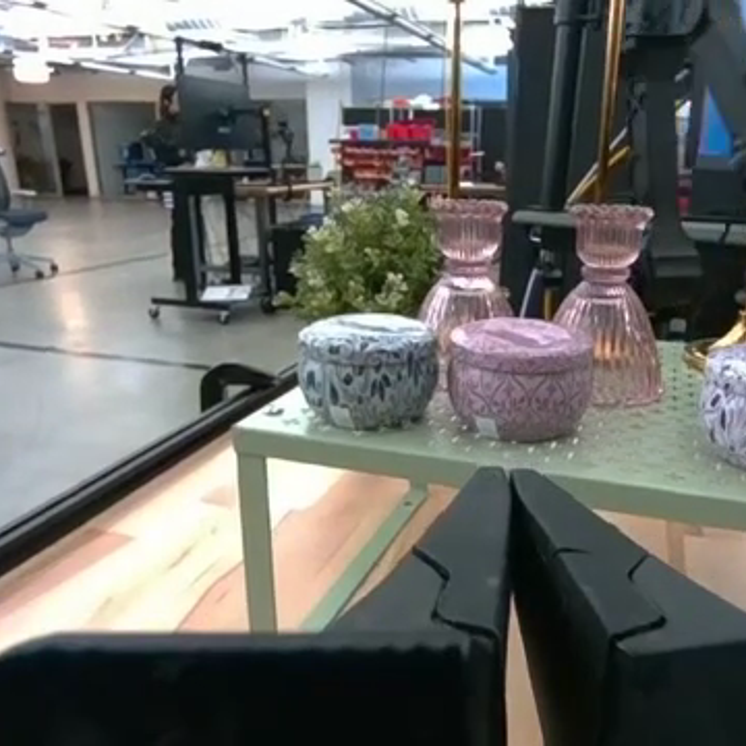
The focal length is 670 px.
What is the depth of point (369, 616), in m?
0.06
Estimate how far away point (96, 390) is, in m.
2.84
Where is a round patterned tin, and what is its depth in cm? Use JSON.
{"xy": [367, 365], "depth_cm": 30.6}
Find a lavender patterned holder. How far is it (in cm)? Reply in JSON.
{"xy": [519, 371], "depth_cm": 29.6}
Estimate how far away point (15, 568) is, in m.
0.42
